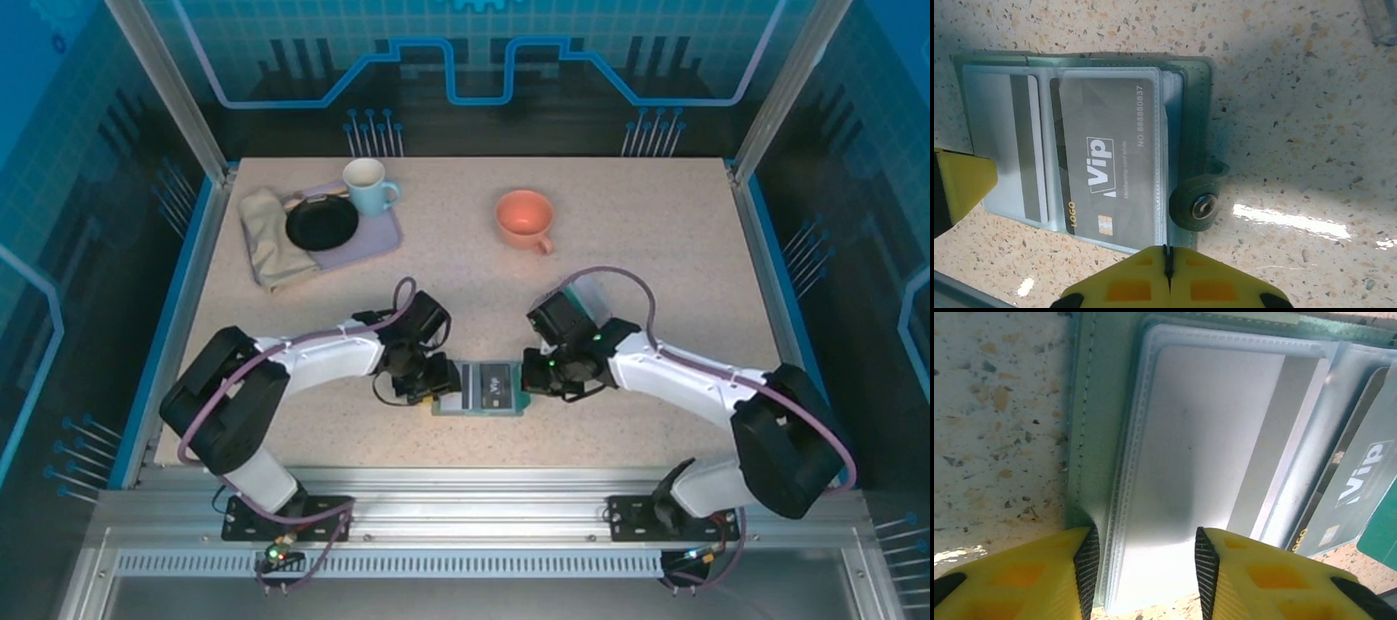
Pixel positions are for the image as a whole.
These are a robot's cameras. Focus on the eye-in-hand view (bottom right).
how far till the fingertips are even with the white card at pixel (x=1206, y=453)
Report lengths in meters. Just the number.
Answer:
0.006
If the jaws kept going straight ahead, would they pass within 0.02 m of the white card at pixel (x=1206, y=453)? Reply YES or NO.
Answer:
NO.
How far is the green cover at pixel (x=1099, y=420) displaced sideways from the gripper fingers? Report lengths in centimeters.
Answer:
left: 1.2
